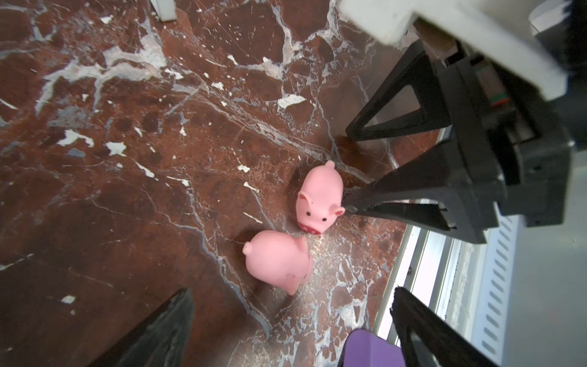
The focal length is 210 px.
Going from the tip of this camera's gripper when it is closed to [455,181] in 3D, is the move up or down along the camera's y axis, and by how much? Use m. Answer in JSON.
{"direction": "up", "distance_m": 0.051}

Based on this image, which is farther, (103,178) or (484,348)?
(484,348)

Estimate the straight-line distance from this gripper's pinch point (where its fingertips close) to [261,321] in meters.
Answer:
0.06

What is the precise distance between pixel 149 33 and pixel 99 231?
5.50 inches

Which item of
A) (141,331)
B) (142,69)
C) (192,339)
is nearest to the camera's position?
(141,331)

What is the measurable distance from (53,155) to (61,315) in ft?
0.28

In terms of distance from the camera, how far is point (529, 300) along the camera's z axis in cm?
21.5

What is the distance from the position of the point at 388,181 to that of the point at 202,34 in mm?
183

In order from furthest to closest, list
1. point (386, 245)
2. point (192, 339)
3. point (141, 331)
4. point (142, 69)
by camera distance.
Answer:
point (386, 245) > point (142, 69) > point (192, 339) > point (141, 331)

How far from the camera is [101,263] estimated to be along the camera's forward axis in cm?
11.8

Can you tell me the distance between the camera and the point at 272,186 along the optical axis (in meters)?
0.16

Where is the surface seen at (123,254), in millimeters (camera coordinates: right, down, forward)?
(-100, 40, 122)

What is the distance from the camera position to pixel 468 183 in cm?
8.1

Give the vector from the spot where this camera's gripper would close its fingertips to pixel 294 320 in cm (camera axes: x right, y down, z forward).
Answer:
(0.2, 3.9, 4.9)

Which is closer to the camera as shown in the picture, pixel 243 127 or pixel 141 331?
pixel 141 331

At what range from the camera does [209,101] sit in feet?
0.53

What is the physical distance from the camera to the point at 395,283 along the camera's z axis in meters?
0.17

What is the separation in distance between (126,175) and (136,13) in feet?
0.40

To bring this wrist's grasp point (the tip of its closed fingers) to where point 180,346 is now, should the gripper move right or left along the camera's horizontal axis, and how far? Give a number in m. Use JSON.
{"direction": "left", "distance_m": 0.046}

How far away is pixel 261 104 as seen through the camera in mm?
174

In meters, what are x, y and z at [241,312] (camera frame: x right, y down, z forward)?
(-0.033, 0.080, 0.135)

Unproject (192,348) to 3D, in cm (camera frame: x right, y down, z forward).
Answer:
(-5.9, 9.2, 12.2)

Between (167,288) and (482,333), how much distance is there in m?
0.26

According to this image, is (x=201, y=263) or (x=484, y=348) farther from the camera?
(x=484, y=348)

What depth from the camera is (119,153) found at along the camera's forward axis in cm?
13.4

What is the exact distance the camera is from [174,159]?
5.63 inches

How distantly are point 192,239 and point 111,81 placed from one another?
117 mm
